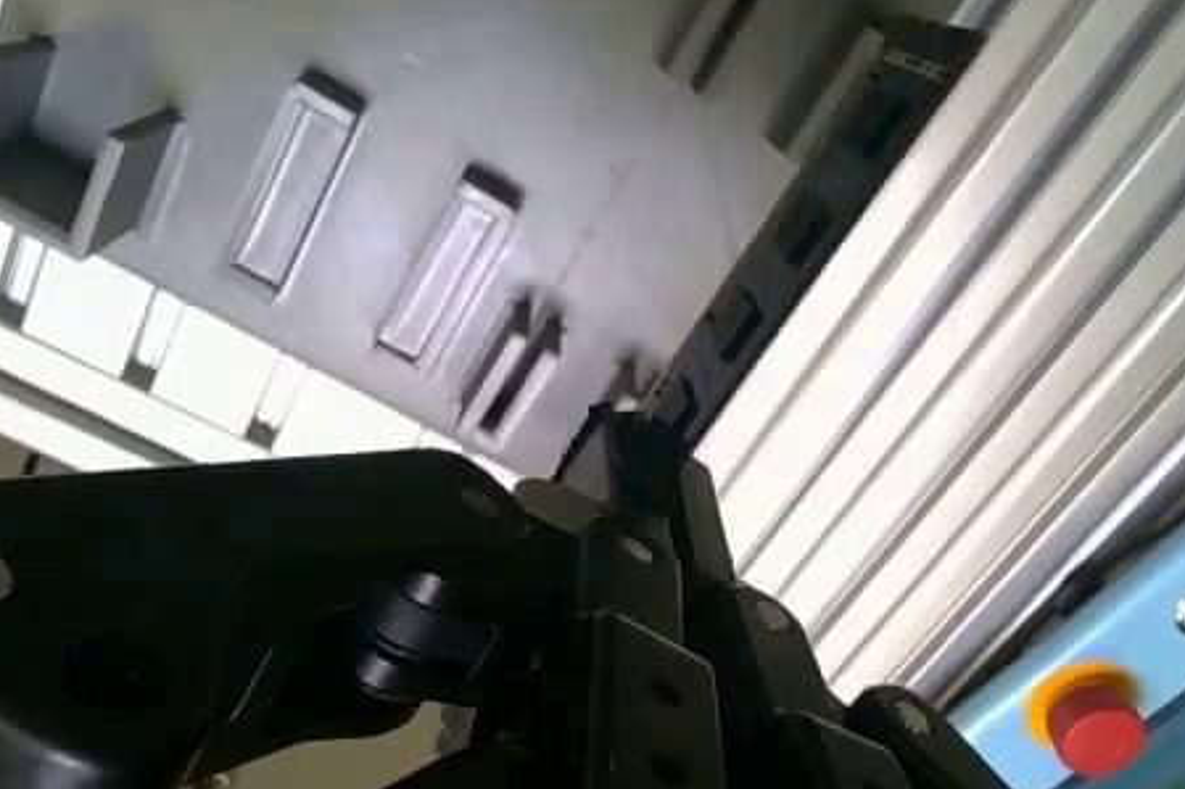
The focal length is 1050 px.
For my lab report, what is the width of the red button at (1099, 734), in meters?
0.026 m wide.

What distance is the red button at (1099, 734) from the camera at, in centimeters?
Roughly 33.3 cm from the viewpoint.

